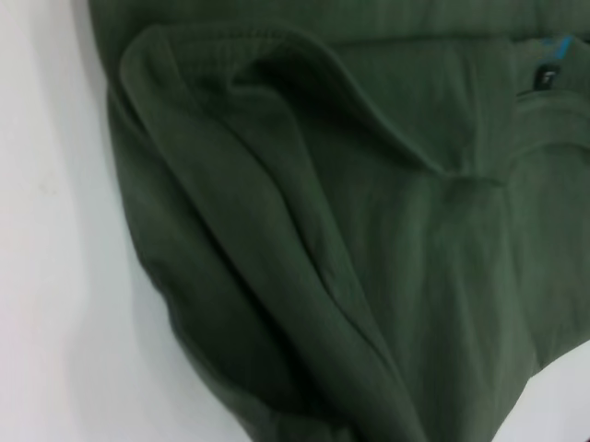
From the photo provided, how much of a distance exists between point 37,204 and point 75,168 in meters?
0.015

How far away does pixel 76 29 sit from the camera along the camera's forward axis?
0.158 m

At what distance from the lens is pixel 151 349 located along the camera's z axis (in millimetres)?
176

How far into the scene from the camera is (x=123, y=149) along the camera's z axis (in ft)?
0.550

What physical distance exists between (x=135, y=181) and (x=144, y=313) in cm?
4.1

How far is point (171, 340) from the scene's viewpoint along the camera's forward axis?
0.591 feet

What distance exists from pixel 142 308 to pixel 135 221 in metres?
0.027

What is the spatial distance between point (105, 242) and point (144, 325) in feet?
0.094

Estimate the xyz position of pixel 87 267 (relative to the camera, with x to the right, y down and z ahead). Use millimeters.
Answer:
(-58, 12, 162)

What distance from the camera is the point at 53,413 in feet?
0.516

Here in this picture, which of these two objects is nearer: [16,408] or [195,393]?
[16,408]

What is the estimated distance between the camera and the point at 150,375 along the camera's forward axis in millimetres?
176

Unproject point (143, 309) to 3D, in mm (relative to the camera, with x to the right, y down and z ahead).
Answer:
(-45, 26, 173)

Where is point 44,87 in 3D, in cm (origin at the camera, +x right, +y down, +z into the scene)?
(-6.6, -3.7, 15.3)

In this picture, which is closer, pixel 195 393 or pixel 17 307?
pixel 17 307

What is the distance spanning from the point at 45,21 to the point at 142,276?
7.7 centimetres

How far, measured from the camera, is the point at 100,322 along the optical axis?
16.5cm

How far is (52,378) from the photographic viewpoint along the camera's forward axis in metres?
0.157

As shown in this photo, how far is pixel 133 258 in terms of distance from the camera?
171 mm

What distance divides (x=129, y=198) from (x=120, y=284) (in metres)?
0.026
